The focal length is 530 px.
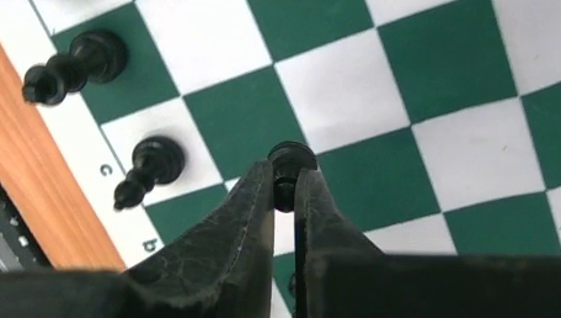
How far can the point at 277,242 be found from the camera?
0.097 metres

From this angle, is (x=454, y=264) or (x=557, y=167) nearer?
(x=454, y=264)

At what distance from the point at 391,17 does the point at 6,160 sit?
0.165m

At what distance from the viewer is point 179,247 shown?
9.1 cm

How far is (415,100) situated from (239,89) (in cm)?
6.2

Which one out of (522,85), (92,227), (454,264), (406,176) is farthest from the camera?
(92,227)

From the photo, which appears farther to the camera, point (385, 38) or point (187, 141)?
point (187, 141)

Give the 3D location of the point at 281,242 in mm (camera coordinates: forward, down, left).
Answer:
(92, 14, 0)

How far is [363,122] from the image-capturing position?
0.186m

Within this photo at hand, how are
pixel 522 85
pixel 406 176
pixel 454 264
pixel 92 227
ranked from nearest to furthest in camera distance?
pixel 454 264, pixel 522 85, pixel 406 176, pixel 92 227

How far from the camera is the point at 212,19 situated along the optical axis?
17.8cm

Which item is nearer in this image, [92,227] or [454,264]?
[454,264]

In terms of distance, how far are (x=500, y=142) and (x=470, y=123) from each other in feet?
0.041

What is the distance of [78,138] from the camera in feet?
0.688

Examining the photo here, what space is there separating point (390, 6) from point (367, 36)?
12mm

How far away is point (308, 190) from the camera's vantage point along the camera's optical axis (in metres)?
0.121

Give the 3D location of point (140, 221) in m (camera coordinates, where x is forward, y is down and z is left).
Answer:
(0.222, 0.025, 0.057)

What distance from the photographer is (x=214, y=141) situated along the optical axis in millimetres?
199

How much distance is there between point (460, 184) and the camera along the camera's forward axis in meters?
0.189

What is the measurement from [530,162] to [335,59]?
7.7cm

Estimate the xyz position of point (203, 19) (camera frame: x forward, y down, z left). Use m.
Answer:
(0.179, -0.048, 0.026)

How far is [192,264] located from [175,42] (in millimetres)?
119

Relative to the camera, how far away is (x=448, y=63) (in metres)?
0.170
